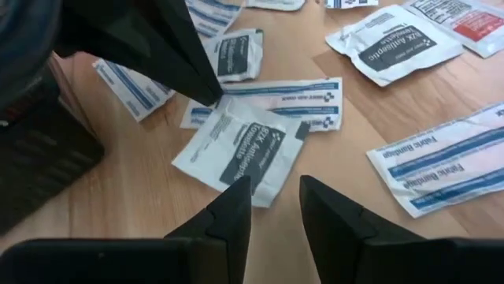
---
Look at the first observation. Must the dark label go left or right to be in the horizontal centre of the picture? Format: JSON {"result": "left"}
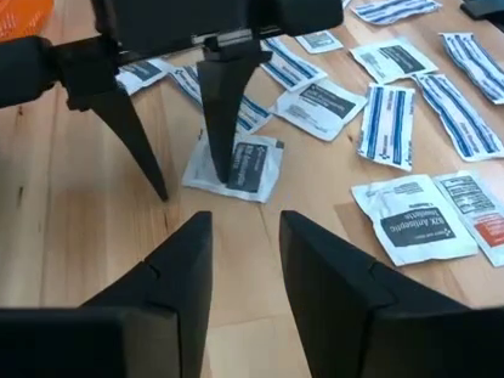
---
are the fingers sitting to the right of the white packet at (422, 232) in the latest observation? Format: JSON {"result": false}
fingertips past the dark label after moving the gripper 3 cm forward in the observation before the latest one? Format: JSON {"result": false}
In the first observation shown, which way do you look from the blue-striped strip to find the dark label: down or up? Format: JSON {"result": "up"}
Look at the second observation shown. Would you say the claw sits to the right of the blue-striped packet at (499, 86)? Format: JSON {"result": false}
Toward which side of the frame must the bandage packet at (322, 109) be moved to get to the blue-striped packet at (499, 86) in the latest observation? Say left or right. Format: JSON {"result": "right"}
